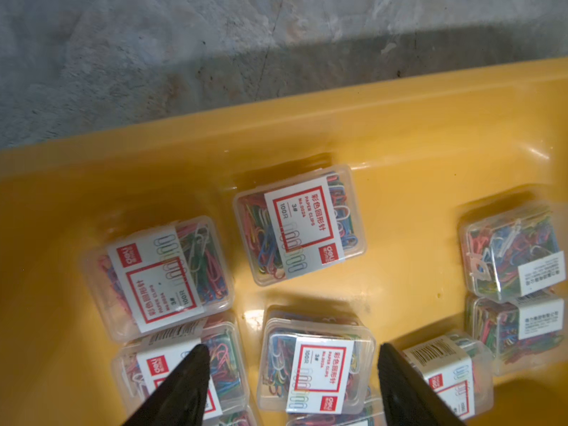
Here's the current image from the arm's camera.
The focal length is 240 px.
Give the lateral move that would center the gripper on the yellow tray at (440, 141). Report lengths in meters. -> 0.096m to the right
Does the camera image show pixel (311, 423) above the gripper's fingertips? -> no
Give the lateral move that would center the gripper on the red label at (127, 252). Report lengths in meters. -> 0.085m to the left
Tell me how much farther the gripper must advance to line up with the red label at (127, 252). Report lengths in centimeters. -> 4.0cm
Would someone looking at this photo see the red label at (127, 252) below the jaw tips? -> no
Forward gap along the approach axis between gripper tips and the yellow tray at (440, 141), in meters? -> 0.096m
